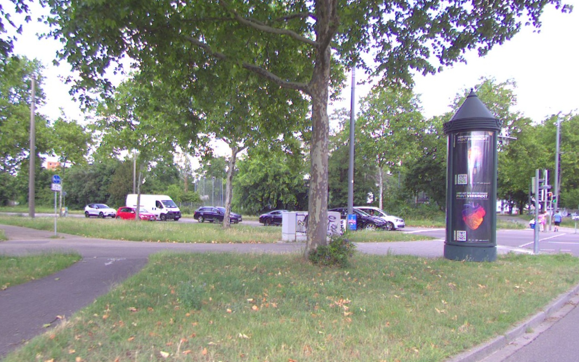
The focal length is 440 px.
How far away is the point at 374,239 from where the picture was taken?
22445 mm

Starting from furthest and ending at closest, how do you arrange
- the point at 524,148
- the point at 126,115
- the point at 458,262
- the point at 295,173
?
the point at 524,148 > the point at 126,115 > the point at 295,173 > the point at 458,262

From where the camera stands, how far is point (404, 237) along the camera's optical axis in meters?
23.1

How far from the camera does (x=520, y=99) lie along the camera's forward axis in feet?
157

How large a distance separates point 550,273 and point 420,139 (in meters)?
38.5

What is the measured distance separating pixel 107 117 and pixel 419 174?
3757 centimetres

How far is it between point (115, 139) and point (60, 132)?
12.9 m

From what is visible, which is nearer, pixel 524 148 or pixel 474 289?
pixel 474 289

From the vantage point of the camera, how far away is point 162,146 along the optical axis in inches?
978

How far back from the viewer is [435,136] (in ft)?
158

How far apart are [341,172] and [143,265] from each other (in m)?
47.4

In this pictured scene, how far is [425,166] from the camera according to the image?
5566 centimetres

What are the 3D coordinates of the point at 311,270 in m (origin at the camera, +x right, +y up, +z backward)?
(0.44, -1.80, -9.31)

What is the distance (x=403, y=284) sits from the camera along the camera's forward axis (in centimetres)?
826

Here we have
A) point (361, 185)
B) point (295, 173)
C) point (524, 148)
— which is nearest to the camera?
point (295, 173)

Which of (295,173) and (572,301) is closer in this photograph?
(572,301)

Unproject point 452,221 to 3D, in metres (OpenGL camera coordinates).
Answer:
(5.20, -1.29, -15.14)

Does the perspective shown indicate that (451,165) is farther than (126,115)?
No

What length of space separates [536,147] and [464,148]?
3739 centimetres

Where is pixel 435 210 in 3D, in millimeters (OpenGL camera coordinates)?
(16147, -3275, -52468)

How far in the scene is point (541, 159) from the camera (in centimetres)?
5661

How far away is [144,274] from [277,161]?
47324mm

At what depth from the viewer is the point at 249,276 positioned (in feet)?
27.1
